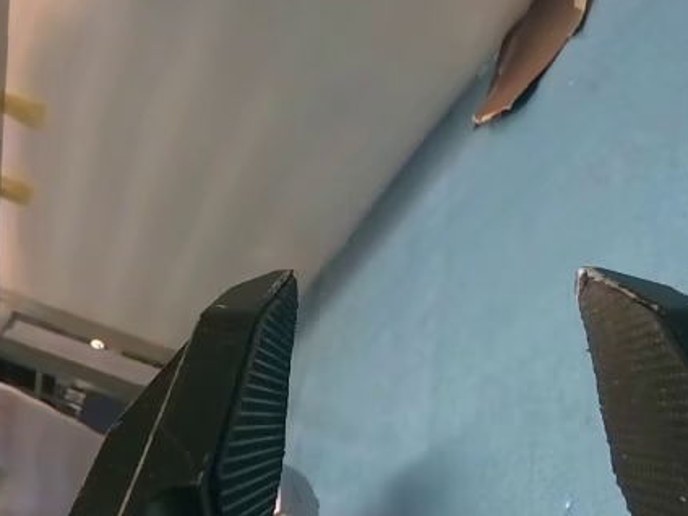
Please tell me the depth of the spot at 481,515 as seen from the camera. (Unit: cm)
34.0 centimetres.
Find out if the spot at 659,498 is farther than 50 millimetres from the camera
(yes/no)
Yes.
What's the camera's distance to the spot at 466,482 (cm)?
36.9 centimetres.
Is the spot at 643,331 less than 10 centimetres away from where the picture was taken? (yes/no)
Yes.
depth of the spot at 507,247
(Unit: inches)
17.2 inches.
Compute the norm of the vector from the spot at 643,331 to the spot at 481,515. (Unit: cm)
28.8 centimetres.
